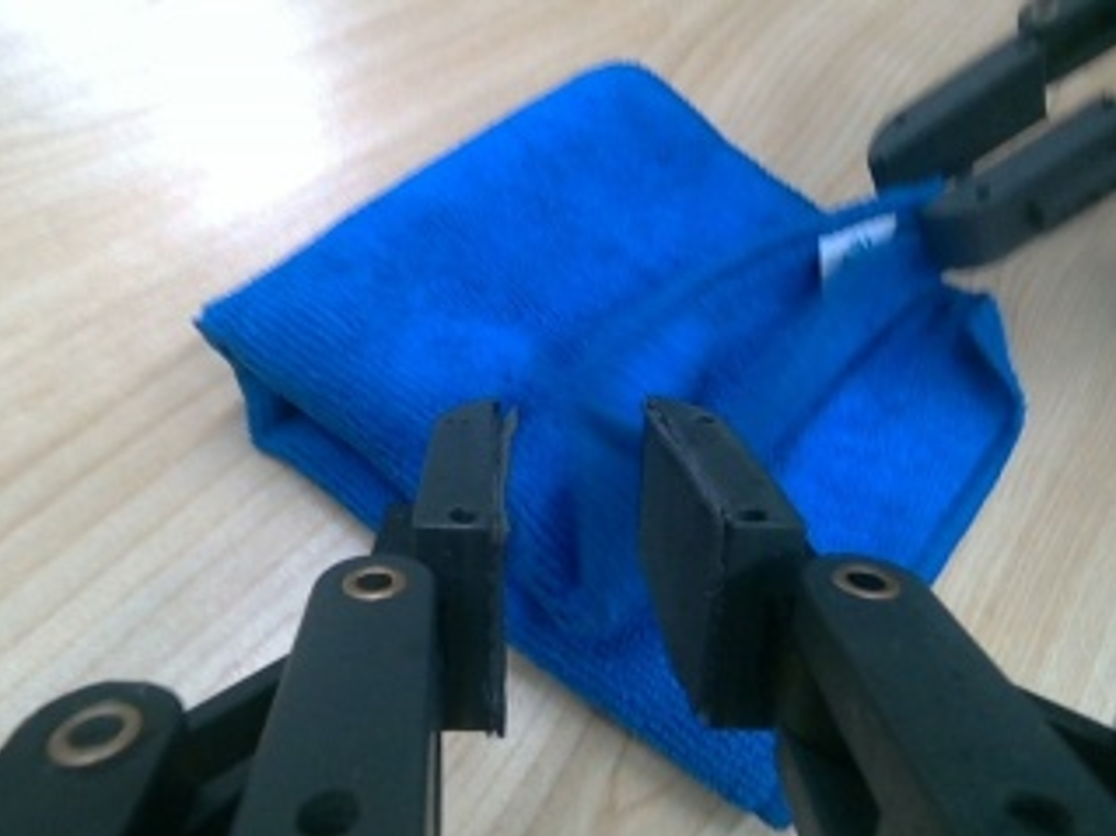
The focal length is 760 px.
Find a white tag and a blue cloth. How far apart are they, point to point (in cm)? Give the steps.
White tag: pixel (862, 236), depth ≈ 17.1 cm
Blue cloth: pixel (578, 274), depth ≈ 17.7 cm
Offset across the image ≈ 6.4 cm
Depth offset = 17.7 − 17.1 = 0.6 cm
Total distance = √(offset across the image² + depth offset²) = √(6.4² + 0.6²) = 6.4 cm
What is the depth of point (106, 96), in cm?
22.8
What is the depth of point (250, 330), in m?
0.146
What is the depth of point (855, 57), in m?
0.289
